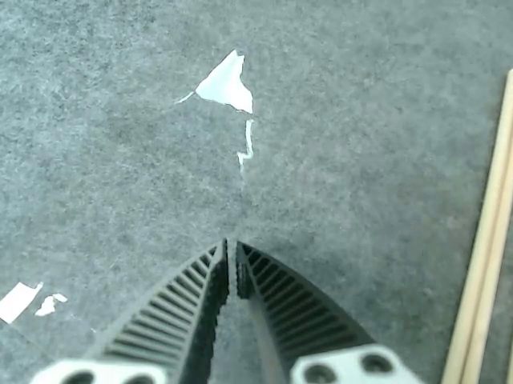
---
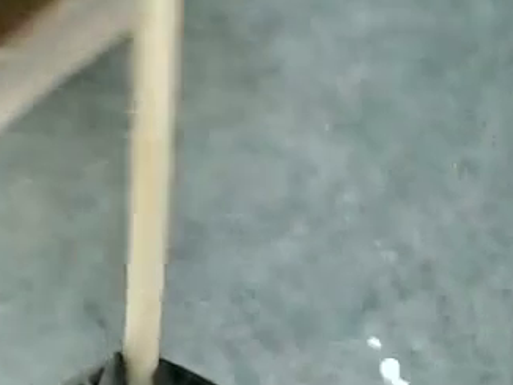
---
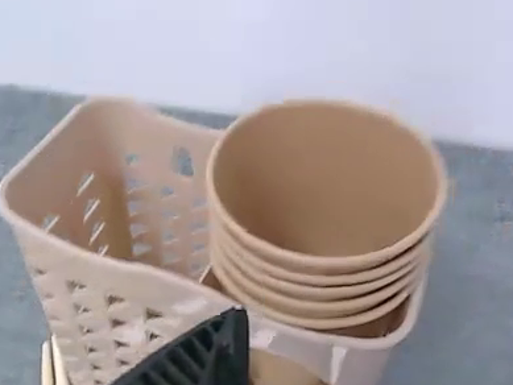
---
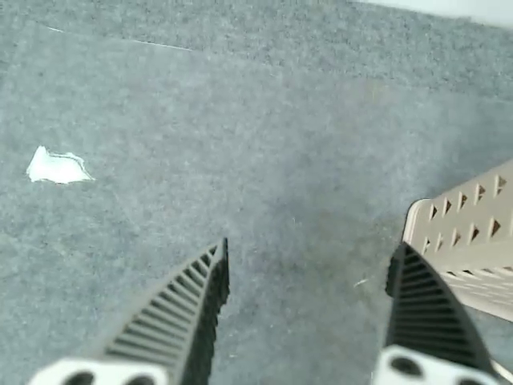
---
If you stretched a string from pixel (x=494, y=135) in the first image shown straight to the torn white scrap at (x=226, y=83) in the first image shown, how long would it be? approx. 5.1 inches
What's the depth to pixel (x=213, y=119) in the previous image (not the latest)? approx. 19.2 inches
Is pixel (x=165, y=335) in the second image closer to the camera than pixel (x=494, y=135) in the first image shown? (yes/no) no
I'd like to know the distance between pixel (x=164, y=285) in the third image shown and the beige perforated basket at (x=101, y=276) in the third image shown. approx. 1.0 inches
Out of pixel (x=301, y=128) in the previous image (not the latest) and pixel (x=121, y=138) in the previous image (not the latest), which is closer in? pixel (x=301, y=128) in the previous image (not the latest)
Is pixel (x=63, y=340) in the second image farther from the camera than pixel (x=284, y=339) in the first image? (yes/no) yes
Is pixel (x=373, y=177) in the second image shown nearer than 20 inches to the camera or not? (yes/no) yes
